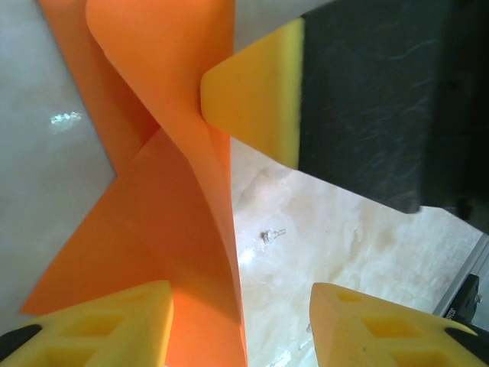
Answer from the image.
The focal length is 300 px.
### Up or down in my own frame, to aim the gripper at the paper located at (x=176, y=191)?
up

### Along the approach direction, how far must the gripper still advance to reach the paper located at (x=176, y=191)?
roughly 0.02 meters

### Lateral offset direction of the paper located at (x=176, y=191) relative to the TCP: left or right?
left

